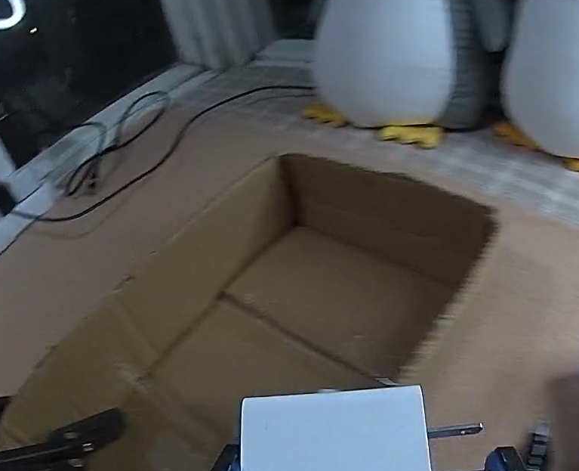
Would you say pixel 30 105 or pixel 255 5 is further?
pixel 255 5

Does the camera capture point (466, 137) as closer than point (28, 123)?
Yes

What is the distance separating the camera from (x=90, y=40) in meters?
0.585

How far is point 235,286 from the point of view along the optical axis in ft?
1.024

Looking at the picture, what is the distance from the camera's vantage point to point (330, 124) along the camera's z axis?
470mm

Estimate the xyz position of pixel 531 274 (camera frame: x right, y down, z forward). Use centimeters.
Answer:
(15.3, 2.0, 26.8)

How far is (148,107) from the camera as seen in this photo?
640 mm

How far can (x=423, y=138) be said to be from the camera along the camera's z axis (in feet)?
1.320

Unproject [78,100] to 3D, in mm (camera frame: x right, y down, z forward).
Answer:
(-304, -204, 604)

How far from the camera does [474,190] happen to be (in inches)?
13.54

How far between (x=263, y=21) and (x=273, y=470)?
0.681 metres

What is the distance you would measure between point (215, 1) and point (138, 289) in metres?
0.520

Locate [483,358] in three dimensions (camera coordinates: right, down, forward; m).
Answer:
(0.106, 0.065, 0.232)

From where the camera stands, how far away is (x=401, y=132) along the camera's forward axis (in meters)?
0.416

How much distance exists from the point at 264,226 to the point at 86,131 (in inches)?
16.24

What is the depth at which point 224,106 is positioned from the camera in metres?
0.575

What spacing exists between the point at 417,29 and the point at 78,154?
0.445 metres

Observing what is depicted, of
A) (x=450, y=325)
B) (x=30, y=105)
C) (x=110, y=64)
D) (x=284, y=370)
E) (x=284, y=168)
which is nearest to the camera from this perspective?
(x=450, y=325)

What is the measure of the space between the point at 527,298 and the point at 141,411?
0.803 feet

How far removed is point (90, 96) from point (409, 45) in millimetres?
459

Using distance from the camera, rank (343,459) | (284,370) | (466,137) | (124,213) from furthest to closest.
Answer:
1. (124,213)
2. (466,137)
3. (284,370)
4. (343,459)

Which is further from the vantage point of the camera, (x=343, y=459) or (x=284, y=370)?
(x=284, y=370)

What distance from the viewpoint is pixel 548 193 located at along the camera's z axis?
1.069ft
